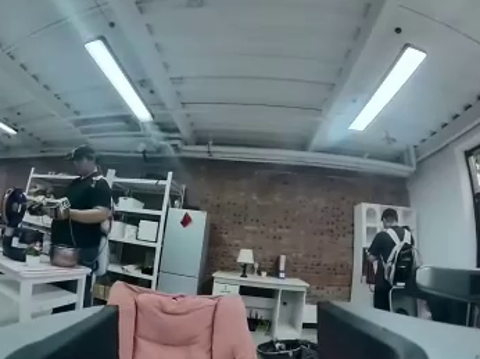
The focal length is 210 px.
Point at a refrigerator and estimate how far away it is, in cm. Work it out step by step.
Pixel: (186, 244)
Opposite edges: (162, 249), (205, 254)
Span in pixels = √((205 - 162)² + (254 - 249)²) = 43 px
Actual span ≈ 57.2 cm
Depth = focal length · actual span / span in pixels = 210 · 57.2 / 43 = 279.3 cm
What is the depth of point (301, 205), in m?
3.219
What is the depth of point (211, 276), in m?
3.078
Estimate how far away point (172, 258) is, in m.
2.630
